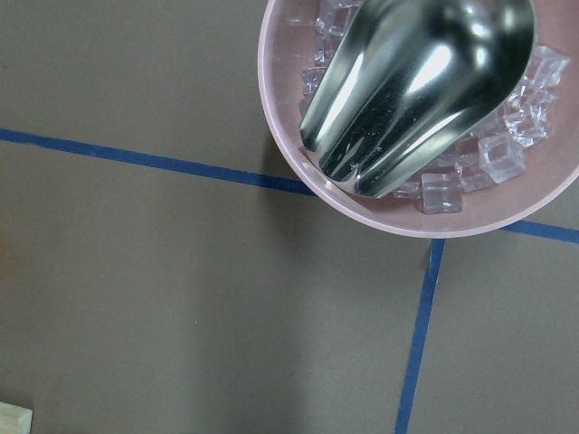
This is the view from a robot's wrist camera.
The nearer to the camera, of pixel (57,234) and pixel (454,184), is pixel (454,184).
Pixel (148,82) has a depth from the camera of 14 inches.
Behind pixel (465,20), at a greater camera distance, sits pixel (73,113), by 4 inches.
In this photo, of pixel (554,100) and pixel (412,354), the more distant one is pixel (412,354).
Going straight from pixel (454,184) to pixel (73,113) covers 12 inches.
